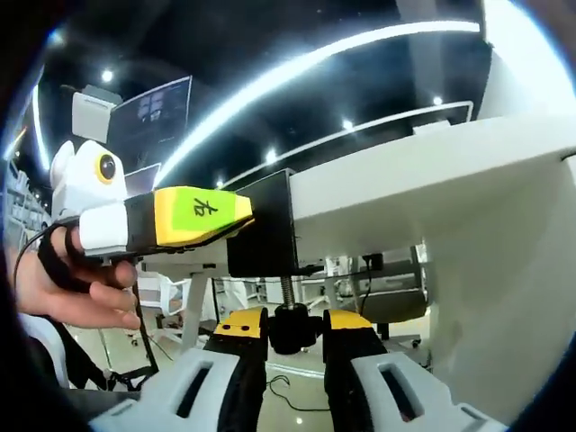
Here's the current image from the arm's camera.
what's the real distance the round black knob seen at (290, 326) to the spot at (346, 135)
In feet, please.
That's roughly 11.8 ft.
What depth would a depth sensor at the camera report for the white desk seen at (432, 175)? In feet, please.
Close to 0.2 ft.
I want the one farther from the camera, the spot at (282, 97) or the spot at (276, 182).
Looks like the spot at (282, 97).
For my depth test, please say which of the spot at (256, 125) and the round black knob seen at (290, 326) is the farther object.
The spot at (256, 125) sits farther back.
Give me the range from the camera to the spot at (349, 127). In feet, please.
9.7 ft, roughly.
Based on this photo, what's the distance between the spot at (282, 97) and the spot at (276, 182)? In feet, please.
Close to 9.7 ft.
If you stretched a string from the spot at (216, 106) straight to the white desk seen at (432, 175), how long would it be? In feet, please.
Somewhere around 10.3 ft.
